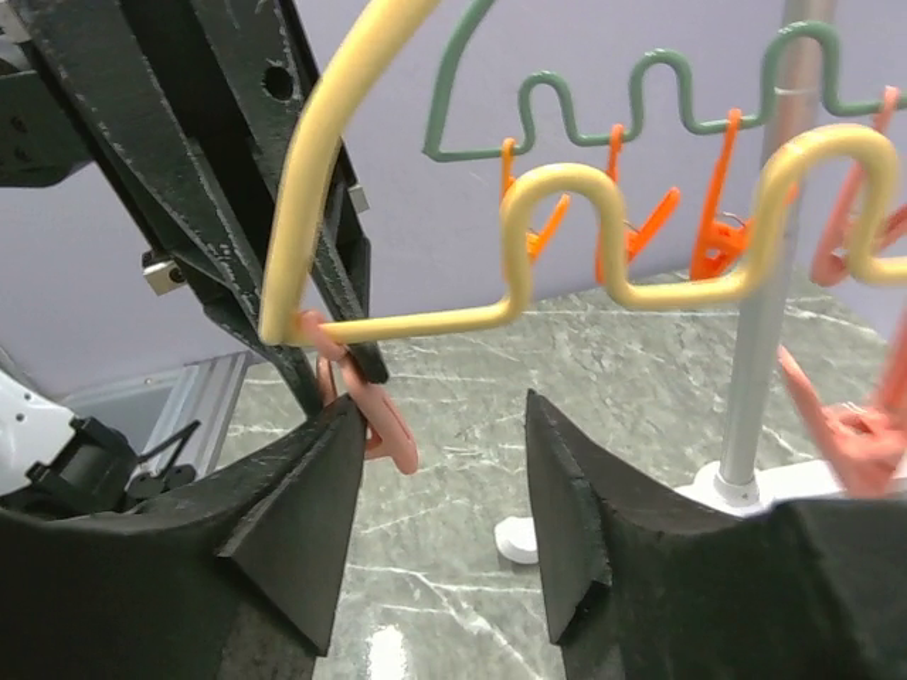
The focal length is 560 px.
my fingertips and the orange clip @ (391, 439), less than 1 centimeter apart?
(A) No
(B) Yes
(A)
